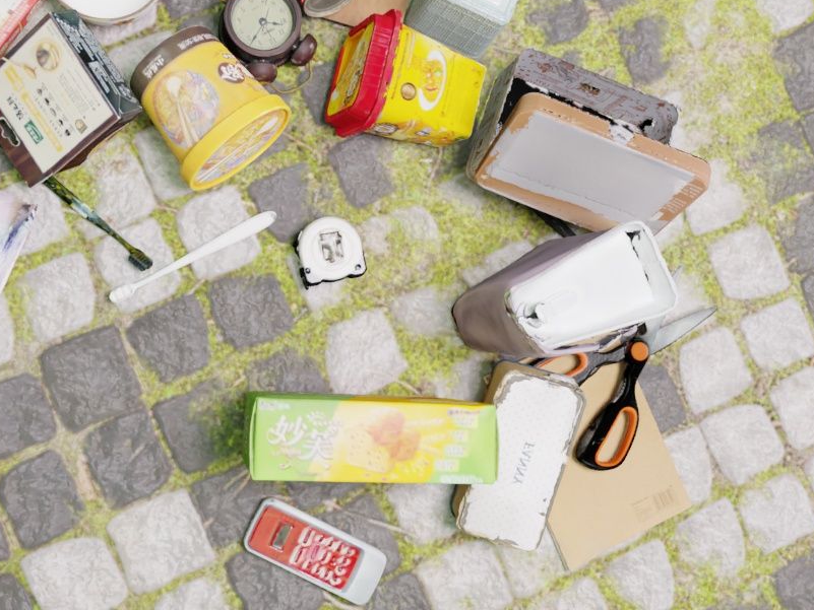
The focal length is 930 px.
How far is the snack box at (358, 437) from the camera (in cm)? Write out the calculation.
Edge pixels: (247, 436), (498, 442)
Real span ≈ 22.6 cm
Span in pixels = sqrt((498 - 247)^2 + (442 - 436)^2) = 251 px
Distance from the camera = focal length * real span / span in pixels = 930 * 22.6 / 251 = 83.7 cm
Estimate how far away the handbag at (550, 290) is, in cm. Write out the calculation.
Edge pixels: (454, 322), (670, 273)
Real span ≈ 20.4 cm
Span in pixels = sqrt((670 - 454)^2 + (322 - 273)^2) = 221 px
Distance from the camera = focal length * real span / span in pixels = 930 * 20.4 / 221 = 85.8 cm
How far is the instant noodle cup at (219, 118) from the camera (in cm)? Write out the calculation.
Edge pixels: (160, 42), (251, 162)
Real span ≈ 14.1 cm
Span in pixels = sqrt((251 - 160)^2 + (162 - 42)^2) = 151 px
Distance from the camera = focal length * real span / span in pixels = 930 * 14.1 / 151 = 86.8 cm
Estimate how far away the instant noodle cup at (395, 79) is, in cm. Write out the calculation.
Edge pixels: (332, 79), (484, 78)
Real span ≈ 14.8 cm
Span in pixels = sqrt((484 - 332)^2 + (79 - 78)^2) = 152 px
Distance from the camera = focal length * real span / span in pixels = 930 * 14.8 / 152 = 90.6 cm
